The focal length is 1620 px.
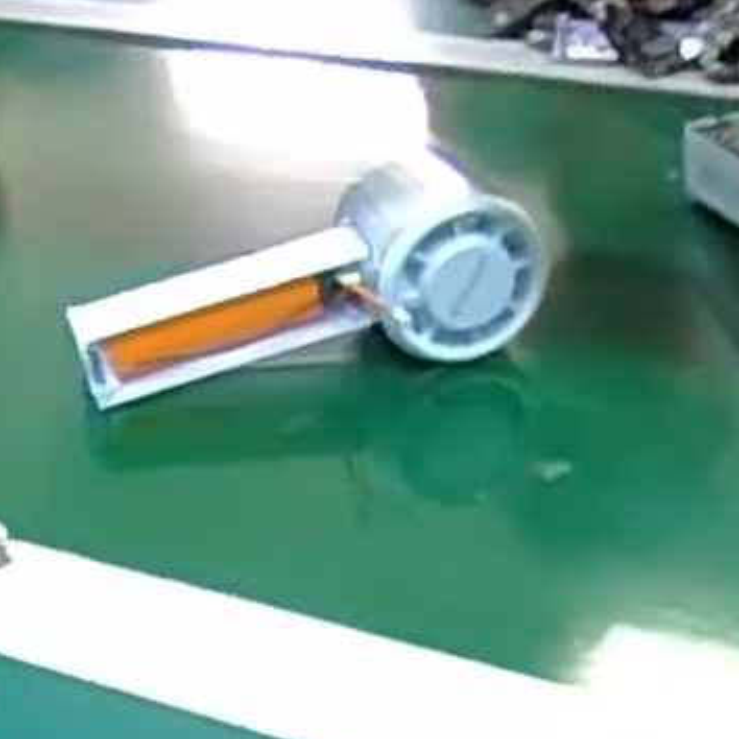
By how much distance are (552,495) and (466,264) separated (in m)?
0.089

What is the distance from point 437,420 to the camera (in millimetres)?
534

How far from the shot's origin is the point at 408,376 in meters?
0.544

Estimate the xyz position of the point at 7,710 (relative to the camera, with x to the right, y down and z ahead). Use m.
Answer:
(-0.088, 0.082, 0.393)

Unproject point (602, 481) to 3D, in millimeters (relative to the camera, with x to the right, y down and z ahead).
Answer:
(78, 37, 550)

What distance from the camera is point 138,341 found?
0.516m

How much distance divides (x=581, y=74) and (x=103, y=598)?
43.1 centimetres

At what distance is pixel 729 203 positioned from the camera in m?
0.596

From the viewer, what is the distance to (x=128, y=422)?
1.730ft

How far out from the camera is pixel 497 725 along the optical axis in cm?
38.5

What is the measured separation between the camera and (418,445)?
53.8 centimetres

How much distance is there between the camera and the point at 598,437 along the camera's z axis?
1.798 feet

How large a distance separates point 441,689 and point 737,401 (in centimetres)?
19.9

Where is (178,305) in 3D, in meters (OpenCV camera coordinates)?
(-0.062, -0.021, 0.520)

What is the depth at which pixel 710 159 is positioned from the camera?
610mm
